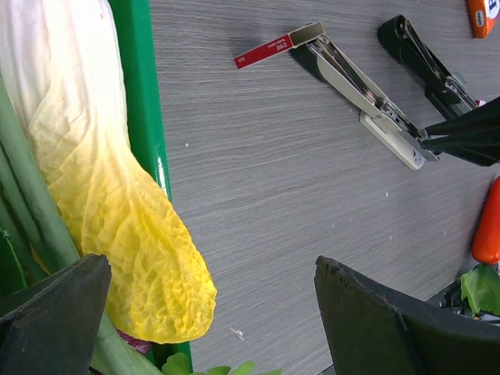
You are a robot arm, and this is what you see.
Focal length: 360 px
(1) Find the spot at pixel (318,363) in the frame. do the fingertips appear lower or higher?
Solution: higher
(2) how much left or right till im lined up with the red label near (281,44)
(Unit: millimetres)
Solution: 53 millimetres right
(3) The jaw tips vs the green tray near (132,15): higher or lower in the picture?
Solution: lower
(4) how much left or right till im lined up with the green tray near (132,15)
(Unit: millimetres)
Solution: 46 millimetres left
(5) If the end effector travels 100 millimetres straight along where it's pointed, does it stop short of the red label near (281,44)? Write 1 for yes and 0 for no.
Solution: 1
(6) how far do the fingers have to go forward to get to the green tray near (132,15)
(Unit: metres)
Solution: ~0.140 metres
